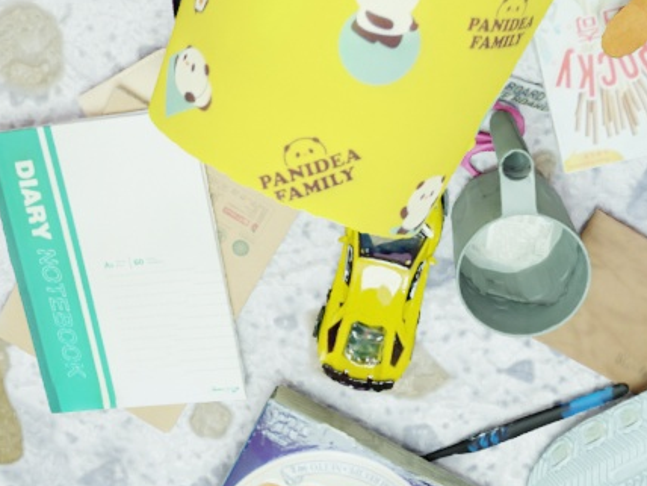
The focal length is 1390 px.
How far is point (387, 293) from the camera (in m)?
0.926
